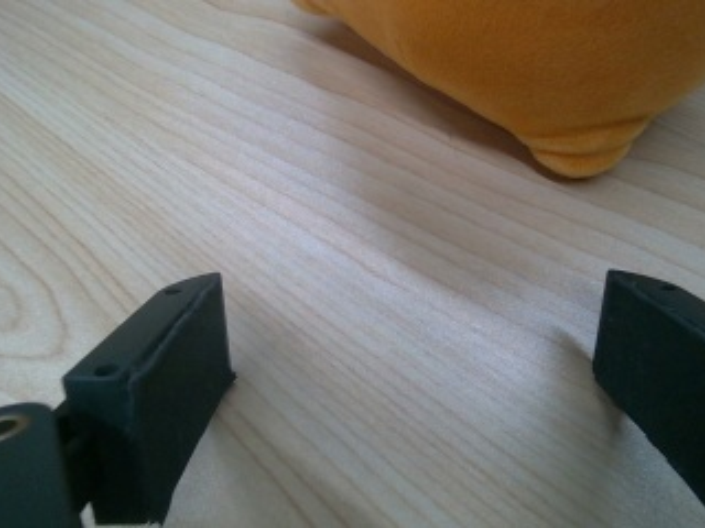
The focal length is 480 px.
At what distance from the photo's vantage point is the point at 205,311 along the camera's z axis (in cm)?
7.9

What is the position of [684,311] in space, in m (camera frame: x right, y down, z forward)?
(0.049, 0.007, 0.068)

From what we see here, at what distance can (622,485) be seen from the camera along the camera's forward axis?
89mm

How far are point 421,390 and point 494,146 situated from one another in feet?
0.236

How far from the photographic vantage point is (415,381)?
0.100 m

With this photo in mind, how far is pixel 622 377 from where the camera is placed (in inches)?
3.10

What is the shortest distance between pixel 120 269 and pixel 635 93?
0.121 m

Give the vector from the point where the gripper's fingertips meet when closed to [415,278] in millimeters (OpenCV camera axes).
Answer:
(2, -3, 0)

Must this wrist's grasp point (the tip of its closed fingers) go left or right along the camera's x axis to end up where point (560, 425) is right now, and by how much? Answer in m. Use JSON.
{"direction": "right", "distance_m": 0.029}

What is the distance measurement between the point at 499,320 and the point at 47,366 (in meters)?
0.099

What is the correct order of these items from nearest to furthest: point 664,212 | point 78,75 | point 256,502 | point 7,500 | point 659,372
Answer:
point 7,500, point 659,372, point 256,502, point 664,212, point 78,75

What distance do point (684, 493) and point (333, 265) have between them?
8.4 centimetres

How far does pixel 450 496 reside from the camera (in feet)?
0.293

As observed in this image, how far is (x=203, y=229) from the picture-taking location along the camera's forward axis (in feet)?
0.396

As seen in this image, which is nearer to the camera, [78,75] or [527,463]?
[527,463]

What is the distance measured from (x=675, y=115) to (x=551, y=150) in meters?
0.052

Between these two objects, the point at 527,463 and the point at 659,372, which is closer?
the point at 659,372

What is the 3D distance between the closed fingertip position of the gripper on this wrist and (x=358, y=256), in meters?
0.015

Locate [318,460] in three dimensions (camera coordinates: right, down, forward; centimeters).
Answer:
(-0.7, 3.8, 9.3)

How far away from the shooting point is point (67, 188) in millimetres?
128

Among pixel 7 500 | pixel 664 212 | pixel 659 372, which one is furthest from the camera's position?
pixel 664 212

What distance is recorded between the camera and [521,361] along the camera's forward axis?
0.333 feet

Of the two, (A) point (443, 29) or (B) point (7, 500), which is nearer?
(B) point (7, 500)

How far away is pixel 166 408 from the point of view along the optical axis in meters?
0.065

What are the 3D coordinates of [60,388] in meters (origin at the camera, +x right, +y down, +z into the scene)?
(-0.061, 0.026, 0.102)

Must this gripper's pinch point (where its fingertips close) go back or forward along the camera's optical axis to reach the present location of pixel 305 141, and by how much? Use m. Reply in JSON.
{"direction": "forward", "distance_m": 0.022}

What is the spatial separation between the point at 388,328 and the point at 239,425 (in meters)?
0.037
